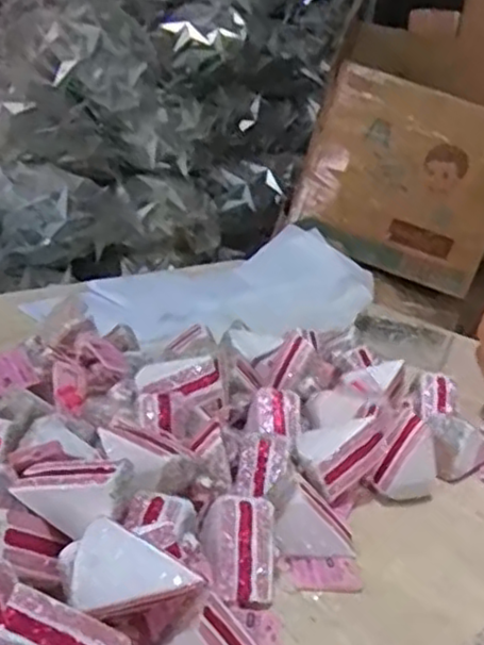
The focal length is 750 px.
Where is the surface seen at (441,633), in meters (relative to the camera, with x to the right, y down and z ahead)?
(0.167, 0.260, 0.608)

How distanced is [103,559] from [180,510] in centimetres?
14.4

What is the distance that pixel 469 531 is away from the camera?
75.2 centimetres

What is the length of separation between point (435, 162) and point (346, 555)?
2180 mm

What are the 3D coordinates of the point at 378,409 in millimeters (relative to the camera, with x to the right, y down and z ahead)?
(147, 94, 806)

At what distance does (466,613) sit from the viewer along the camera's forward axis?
0.636 m

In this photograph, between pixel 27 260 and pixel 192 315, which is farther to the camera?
pixel 27 260

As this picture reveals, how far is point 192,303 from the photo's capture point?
129.0 centimetres

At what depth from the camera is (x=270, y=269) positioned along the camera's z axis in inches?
56.10

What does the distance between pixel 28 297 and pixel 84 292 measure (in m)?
0.106

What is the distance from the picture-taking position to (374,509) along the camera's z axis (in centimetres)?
77.4

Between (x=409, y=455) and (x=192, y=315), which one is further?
(x=192, y=315)

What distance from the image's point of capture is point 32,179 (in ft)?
9.062

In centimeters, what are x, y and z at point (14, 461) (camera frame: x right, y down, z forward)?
(-20.1, 12.3, 65.9)

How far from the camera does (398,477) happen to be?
778 millimetres

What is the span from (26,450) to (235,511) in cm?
19.7

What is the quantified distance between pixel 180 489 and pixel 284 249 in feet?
2.776

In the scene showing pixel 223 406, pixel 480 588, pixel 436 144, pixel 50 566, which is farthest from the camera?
pixel 436 144

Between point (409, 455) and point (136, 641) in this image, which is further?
point (409, 455)

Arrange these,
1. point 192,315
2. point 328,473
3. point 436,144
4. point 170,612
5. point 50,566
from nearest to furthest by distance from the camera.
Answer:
point 170,612 < point 50,566 < point 328,473 < point 192,315 < point 436,144

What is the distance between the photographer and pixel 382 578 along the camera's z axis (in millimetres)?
669

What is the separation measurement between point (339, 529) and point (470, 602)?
13.1 centimetres

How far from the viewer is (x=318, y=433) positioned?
793 mm
